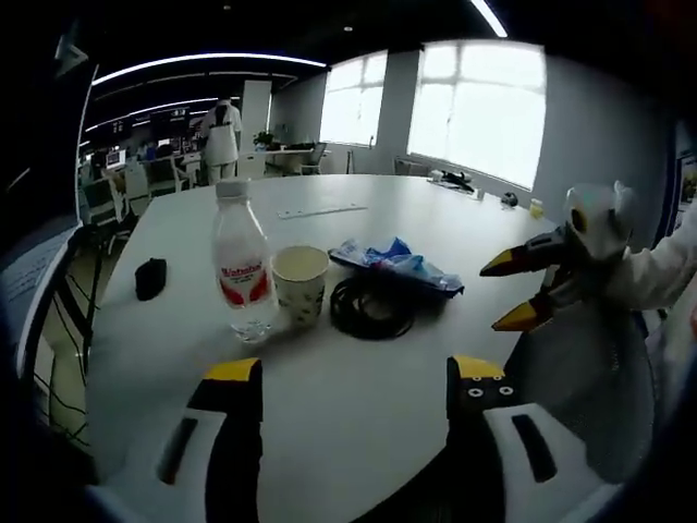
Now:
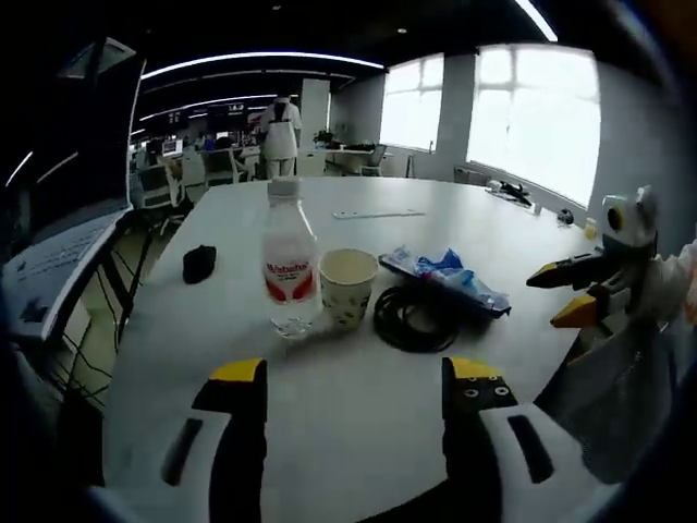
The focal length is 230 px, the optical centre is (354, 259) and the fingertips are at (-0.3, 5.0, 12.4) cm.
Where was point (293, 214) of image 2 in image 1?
[243, 214]
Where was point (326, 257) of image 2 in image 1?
[278, 256]
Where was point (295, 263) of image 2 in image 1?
[249, 264]
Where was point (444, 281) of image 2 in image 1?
[395, 268]
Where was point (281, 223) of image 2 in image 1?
[232, 226]
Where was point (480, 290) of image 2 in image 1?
[431, 273]
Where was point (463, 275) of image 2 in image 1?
[413, 260]
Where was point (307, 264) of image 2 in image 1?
[260, 264]
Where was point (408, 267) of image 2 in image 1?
[358, 259]
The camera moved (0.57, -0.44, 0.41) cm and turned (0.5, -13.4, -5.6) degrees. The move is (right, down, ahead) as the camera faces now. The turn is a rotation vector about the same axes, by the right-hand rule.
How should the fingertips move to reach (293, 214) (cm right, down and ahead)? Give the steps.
Same point in image 1: (243, 214)
Lens distortion: too large to triangulate
Estimated depth ≈ 19.0 cm
Right of the camera ≈ -5.2 cm
Down from the camera ≈ -3.9 cm
From the fingertips = (right, down, depth) - fingertips = (-5.2, -3.9, 19.0) - (-0.3, 5.0, 12.4) = (-4.9, -8.9, 6.6) cm
Is that point where the fingertips would close? no
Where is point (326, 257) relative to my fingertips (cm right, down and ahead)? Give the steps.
Same point in image 1: (278, 256)
Lens distortion: small
Without the rotation = (278, 256) rotated by (-0.5, 13.4, 5.6) degrees = (335, 254)
Shift in x = 335 - 326 = 9 px, too small to triangulate
Estimated depth ≈ 26.8 cm
Right of the camera = (x - centre x) · depth / focal length = (326 - 354) · 26.8 / 230 = -3.3 cm
Down from the camera = (y - centre y) · depth / focal length = (257 - 259) · 26.8 / 230 = -0.2 cm
From the fingertips = (right, down, depth) - fingertips = (-3.3, -0.2, 26.8) - (-0.3, 5.0, 12.4) = (-3.0, -5.2, 14.4) cm
Is that point where the fingertips would close? no
